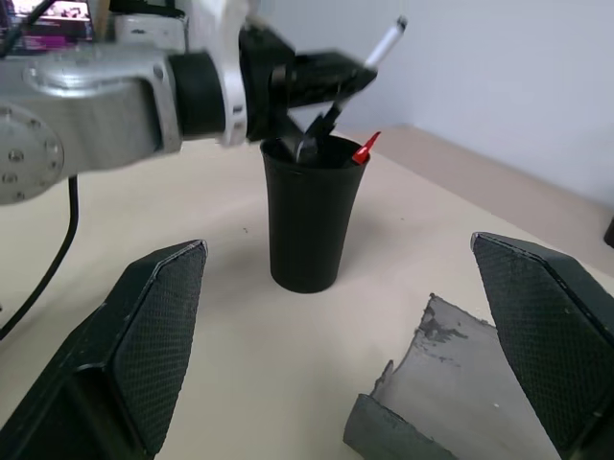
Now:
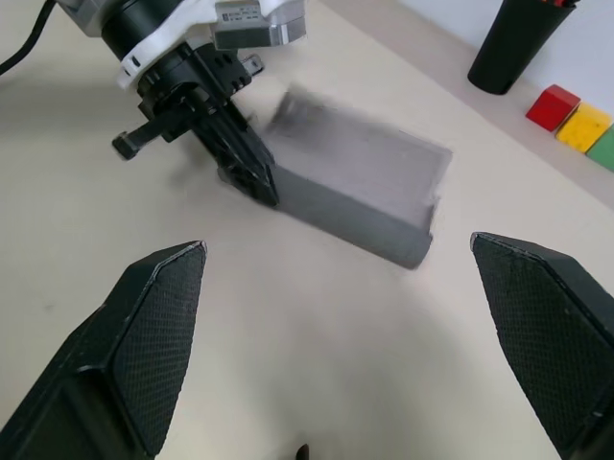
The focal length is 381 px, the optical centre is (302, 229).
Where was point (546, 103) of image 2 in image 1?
out of view
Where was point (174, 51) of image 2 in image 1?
moved
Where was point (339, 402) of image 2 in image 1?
out of view
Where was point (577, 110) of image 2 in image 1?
out of view
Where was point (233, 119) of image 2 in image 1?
moved
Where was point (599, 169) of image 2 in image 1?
out of view
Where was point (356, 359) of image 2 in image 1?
out of view
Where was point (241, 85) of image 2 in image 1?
moved
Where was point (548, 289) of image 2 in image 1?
on the gripper
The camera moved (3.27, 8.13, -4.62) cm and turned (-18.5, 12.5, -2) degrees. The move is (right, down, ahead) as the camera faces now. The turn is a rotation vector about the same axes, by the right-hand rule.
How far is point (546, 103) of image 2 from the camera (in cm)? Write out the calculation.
Match in image 1: out of view, so can't triangulate
Estimated depth ≈ 46.0 cm
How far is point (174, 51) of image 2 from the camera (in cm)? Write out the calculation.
Match in image 1: it moved, so can't triangulate
Estimated depth ≈ 21.0 cm
